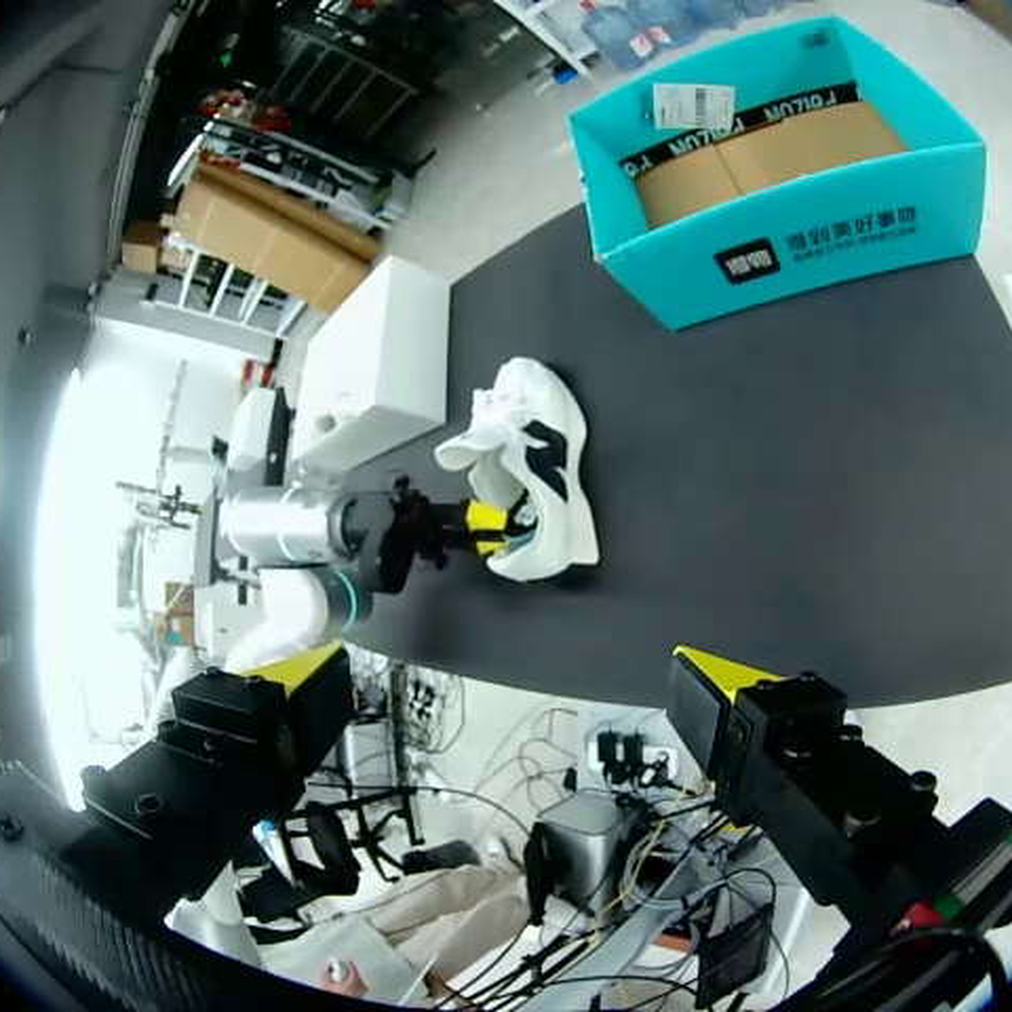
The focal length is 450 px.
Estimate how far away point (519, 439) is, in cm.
47.0
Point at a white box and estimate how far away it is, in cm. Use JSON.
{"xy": [399, 378], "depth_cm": 67.5}
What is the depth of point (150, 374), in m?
3.702
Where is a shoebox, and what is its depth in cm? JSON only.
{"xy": [785, 163], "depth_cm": 35.5}
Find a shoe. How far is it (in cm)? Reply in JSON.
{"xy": [521, 443], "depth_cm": 46.9}
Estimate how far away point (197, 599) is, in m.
3.413
